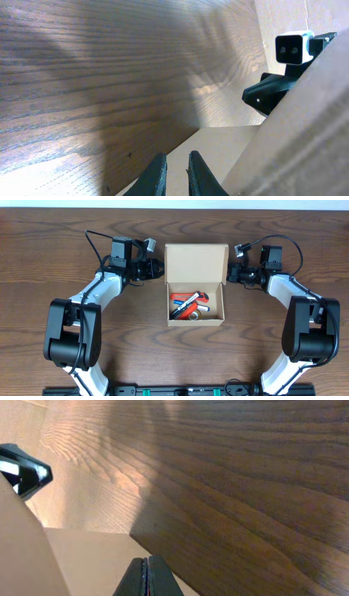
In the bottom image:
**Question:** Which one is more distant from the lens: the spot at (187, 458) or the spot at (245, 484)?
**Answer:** the spot at (187, 458)

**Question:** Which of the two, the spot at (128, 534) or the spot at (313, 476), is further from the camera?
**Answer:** the spot at (128, 534)

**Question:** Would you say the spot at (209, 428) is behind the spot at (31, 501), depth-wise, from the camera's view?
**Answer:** no

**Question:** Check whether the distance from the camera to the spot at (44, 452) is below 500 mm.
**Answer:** no

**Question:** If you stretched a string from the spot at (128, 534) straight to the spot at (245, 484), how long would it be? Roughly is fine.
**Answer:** ~160 mm

